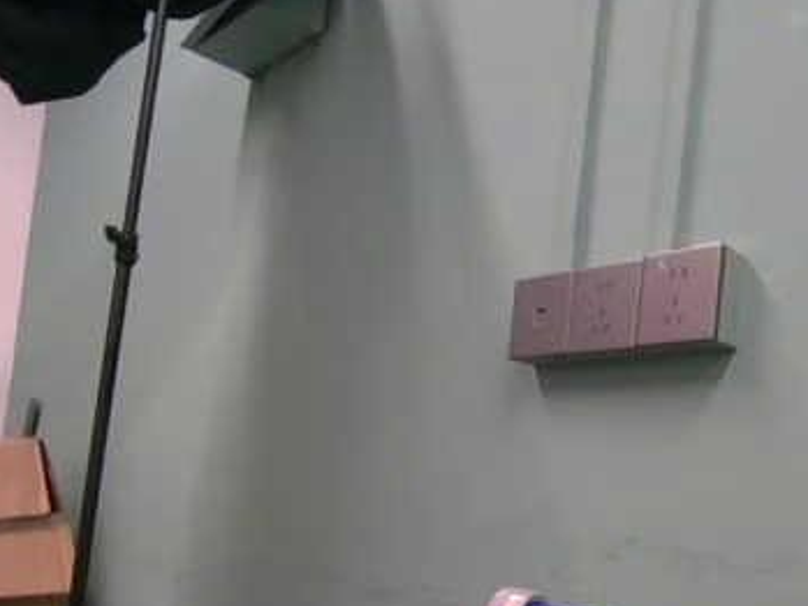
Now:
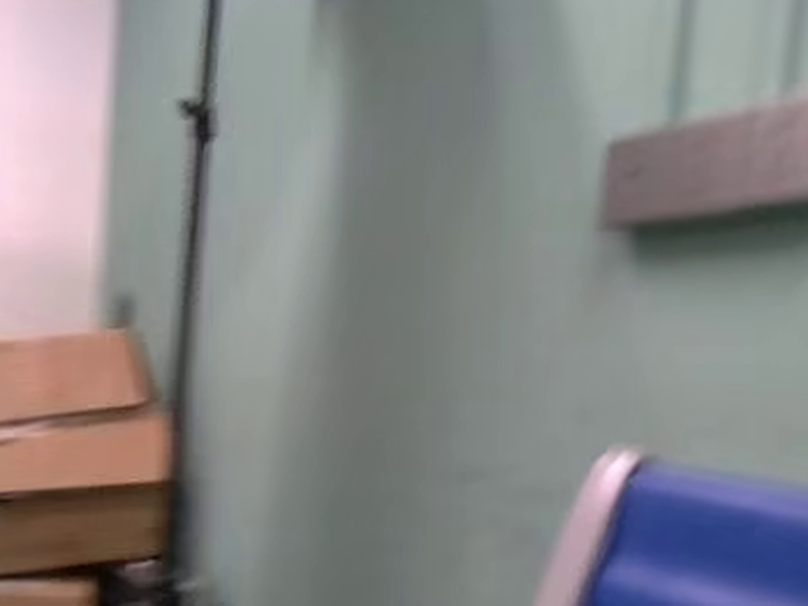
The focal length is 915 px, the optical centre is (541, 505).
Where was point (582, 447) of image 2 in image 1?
[491, 567]
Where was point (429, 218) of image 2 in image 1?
[346, 343]
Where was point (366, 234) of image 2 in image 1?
[285, 356]
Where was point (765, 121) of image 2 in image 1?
[657, 272]
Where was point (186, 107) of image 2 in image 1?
[111, 233]
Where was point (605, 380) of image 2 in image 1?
[513, 503]
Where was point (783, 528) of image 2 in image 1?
out of view
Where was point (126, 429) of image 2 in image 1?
[26, 539]
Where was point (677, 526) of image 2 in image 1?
out of view
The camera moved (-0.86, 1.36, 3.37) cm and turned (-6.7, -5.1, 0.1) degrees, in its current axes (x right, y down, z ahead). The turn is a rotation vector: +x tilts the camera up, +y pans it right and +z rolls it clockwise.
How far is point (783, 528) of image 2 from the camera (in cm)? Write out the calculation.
Match in image 1: out of view, so can't triangulate
Estimated depth ≈ 33.2 cm
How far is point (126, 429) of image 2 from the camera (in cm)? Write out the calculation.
Match in image 1: (26, 539)
Lens distortion: small
With the camera's turn undone = (26, 539) rotated by (6.7, 5.1, -0.1) degrees = (127, 433)
Disparity in y = 433 - 429 = 4 px, too small to triangulate
Estimated depth ≈ 180.8 cm
